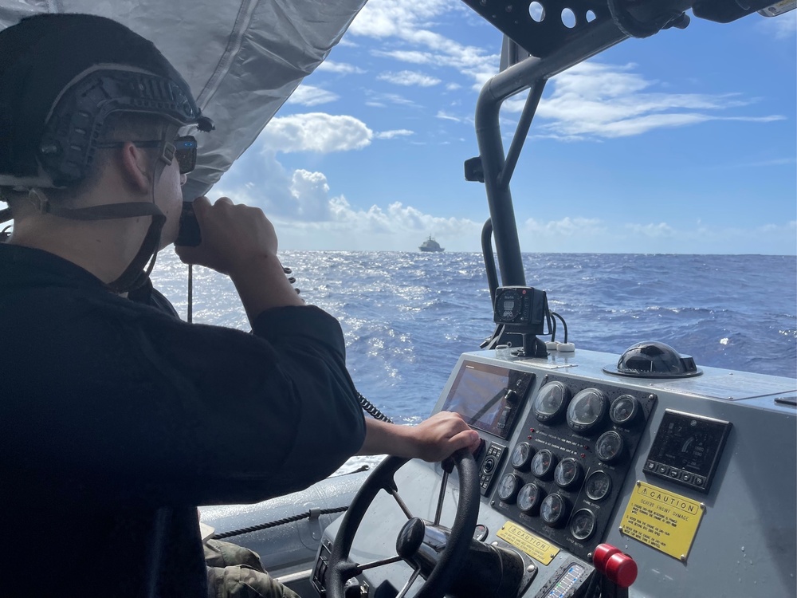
> What does the black dome compass located at (653, 362) measure lengthwise (m)? Number only.
0.17
